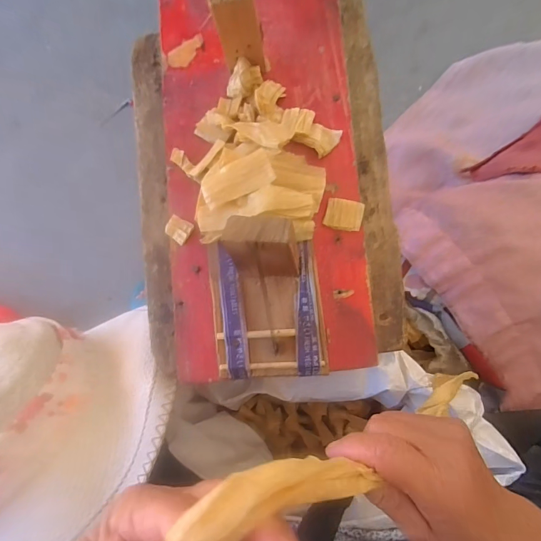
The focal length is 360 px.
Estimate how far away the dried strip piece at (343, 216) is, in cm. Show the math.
Edge pixels: (325, 211), (363, 218)
True size ≈ 3.3 cm
Size in pixels = √((363 - 325)² + (218 - 211)²) = 39 px
Distance = focal length · true size / size in pixels = 360 · 3.3 / 39 = 30.5 cm
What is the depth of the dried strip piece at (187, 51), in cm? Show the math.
Edge pixels: (167, 65), (203, 38)
True size ≈ 4.2 cm
Size in pixels = √((203 - 167)² + (65 - 38)²) = 45 px
Distance = focal length · true size / size in pixels = 360 · 4.2 / 45 = 33.6 cm
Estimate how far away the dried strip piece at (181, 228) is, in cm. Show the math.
Edge pixels: (166, 223), (189, 236)
True size ≈ 2.3 cm
Size in pixels = √((189 - 166)² + (236 - 223)²) = 26 px
Distance = focal length · true size / size in pixels = 360 · 2.3 / 26 = 31.8 cm
